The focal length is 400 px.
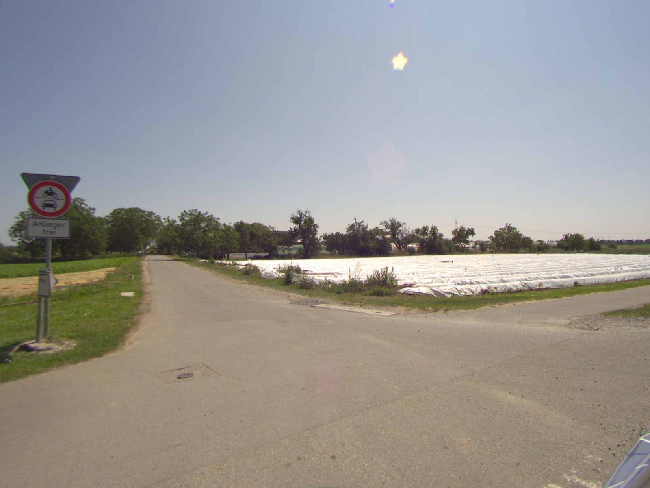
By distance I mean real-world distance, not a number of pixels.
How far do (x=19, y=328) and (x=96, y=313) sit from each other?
63.3 inches

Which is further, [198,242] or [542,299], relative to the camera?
[198,242]

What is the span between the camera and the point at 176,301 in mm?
12665

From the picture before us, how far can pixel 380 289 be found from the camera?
14024 mm

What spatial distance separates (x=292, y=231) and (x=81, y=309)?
69091mm

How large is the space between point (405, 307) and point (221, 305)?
204 inches

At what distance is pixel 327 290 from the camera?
15.8 meters

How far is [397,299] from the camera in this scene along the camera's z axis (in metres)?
12.3

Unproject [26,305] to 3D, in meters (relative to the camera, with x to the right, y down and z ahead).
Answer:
(-9.74, 1.94, 13.28)

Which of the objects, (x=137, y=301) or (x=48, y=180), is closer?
(x=48, y=180)

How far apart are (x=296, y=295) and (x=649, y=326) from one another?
991cm

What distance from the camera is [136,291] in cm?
1535

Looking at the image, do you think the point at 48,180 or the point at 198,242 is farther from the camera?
the point at 198,242

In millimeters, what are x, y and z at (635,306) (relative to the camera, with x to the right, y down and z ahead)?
(8209, 1588, 10598)

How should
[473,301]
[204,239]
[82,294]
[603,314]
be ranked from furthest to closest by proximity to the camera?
[204,239]
[82,294]
[473,301]
[603,314]

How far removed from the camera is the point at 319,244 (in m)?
79.9

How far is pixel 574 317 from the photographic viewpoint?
348 inches

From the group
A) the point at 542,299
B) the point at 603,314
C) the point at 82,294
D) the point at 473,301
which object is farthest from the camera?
the point at 82,294

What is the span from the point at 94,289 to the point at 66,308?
13.9 ft

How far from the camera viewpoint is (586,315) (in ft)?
29.7

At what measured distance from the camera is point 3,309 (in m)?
12.8

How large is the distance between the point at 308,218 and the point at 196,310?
68.3 meters

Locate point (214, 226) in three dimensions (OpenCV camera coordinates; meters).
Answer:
(-18.93, -2.86, 69.40)
